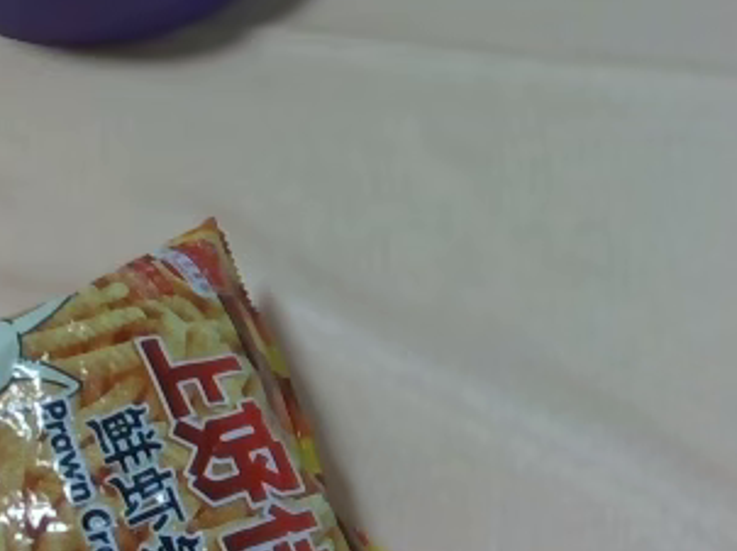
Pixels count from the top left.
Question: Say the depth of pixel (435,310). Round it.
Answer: Approx. 45cm

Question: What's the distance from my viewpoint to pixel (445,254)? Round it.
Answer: Approx. 46cm

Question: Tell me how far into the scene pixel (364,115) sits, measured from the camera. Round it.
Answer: Approx. 50cm

